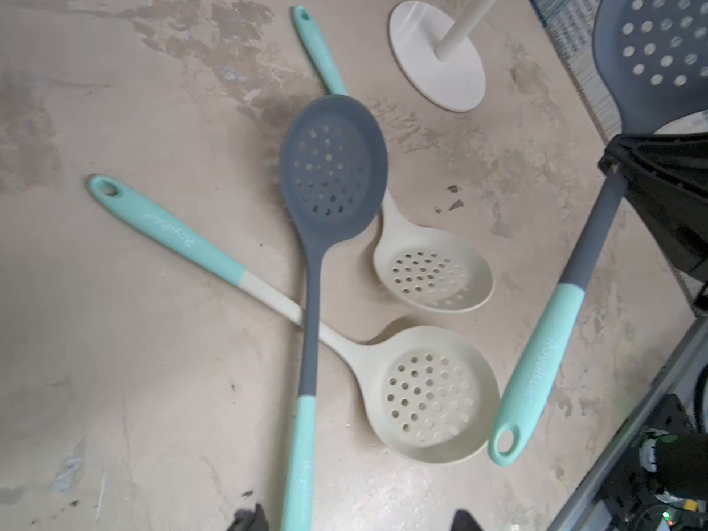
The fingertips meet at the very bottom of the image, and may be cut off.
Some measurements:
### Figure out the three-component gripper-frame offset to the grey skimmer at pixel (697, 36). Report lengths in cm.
20.0 centimetres to the right, 12.1 centimetres up and 20.4 centimetres forward.

